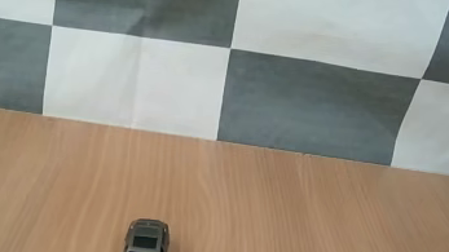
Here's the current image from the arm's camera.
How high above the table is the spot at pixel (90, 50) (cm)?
It's 5.7 cm up.
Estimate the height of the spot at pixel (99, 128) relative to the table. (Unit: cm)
It's 0.0 cm up.
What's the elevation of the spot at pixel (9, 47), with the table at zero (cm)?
It's 5.0 cm up.
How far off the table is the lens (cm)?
The camera is at 22.1 cm.
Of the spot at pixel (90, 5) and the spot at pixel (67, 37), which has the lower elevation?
The spot at pixel (67, 37) is lower.
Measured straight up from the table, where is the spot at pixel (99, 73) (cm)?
It's 4.0 cm up.
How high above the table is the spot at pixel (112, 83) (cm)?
Its height is 3.4 cm.
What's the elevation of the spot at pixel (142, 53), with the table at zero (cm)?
Its height is 6.0 cm.
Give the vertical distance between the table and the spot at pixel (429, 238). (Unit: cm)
Its height is 0.0 cm.
